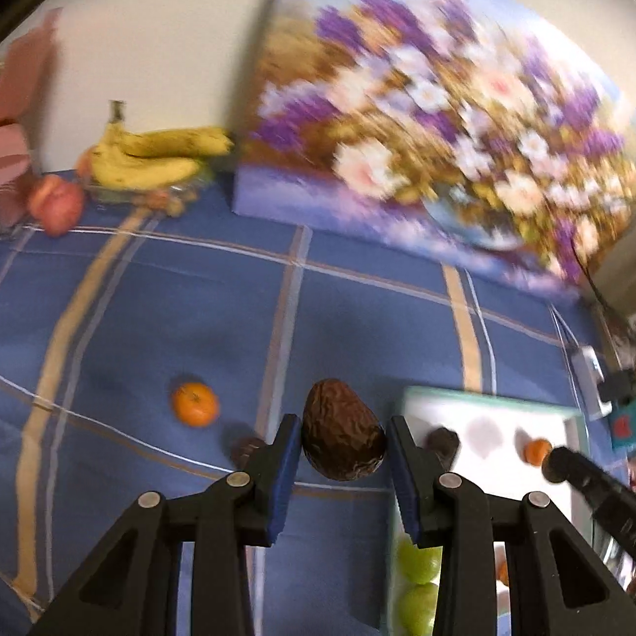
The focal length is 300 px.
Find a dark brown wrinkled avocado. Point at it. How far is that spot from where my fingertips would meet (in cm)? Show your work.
Where the fingertips would meet: pixel (338, 420), depth ≈ 13.1 cm
Dark brown wrinkled avocado: pixel (341, 432), depth ≈ 11.3 cm
Forward = object depth - fingertip depth = 11.3 - 13.1 = -1.8 cm
Right of the fingertips ≈ 0.1 cm
Down from the fingertips ≈ 0.0 cm
Straight-line distance = √(forward² + right² + down²) = √((-1.8)² + 0.1² + 0.0²) = 1.8 cm
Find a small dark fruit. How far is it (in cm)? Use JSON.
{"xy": [442, 442], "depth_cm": 23.8}
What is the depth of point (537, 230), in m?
0.35
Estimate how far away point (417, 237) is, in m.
0.37
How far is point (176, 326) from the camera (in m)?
0.25
